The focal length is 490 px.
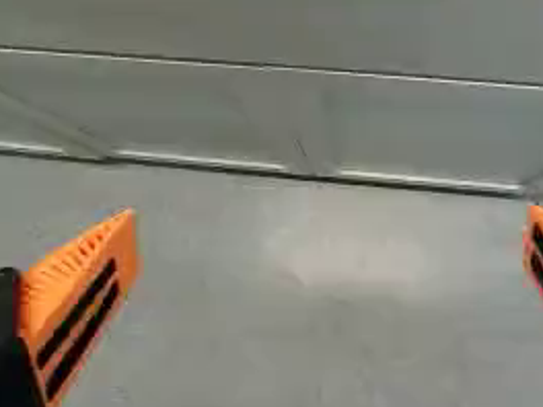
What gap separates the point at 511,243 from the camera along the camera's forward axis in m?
1.052

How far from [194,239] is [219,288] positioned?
0.401 feet

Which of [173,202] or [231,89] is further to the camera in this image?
[173,202]

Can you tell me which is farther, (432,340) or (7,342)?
(432,340)

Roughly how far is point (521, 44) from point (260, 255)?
0.857 m

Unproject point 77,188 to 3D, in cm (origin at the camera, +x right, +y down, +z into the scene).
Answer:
(-45.3, -4.3, 122.8)

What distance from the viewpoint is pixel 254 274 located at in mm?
1136

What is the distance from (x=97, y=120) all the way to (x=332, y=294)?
0.602 metres

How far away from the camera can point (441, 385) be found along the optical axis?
3.435 feet

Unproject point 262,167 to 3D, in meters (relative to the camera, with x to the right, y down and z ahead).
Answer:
(-0.019, -0.077, 1.049)

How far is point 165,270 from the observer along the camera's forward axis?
3.836ft

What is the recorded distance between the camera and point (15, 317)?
134 mm

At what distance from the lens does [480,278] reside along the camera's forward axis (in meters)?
1.055

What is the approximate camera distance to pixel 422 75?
0.433 metres

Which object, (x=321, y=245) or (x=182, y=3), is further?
(x=321, y=245)

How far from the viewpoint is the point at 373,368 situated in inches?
42.21

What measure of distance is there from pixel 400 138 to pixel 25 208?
0.946 meters

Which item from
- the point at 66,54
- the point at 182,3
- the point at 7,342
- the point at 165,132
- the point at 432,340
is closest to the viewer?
the point at 7,342

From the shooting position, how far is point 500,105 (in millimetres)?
480

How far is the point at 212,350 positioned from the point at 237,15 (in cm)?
89.4

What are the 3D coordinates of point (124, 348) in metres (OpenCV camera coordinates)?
(-0.306, 0.298, 1.162)

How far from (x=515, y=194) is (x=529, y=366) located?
0.346m

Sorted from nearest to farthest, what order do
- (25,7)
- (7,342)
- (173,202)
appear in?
1. (7,342)
2. (25,7)
3. (173,202)
